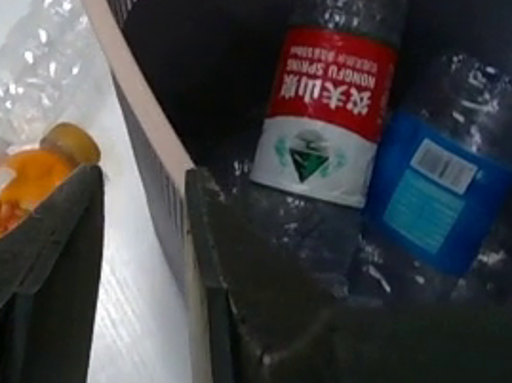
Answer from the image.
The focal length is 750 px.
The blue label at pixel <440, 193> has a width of 2.6 inches.
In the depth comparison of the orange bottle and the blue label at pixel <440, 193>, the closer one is the blue label.
